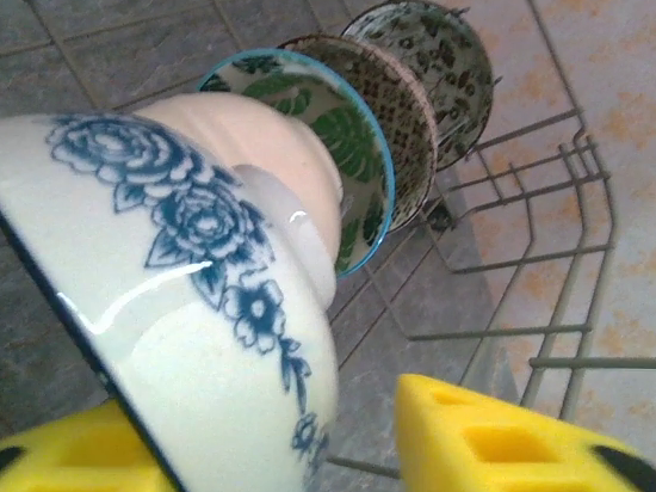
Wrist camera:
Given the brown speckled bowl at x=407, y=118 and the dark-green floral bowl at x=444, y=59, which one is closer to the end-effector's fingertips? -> brown speckled bowl
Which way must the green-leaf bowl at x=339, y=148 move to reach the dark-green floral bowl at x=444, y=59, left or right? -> right
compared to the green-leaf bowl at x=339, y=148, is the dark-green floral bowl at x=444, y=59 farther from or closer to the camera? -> farther
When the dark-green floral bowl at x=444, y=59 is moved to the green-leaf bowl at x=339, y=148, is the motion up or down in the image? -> down
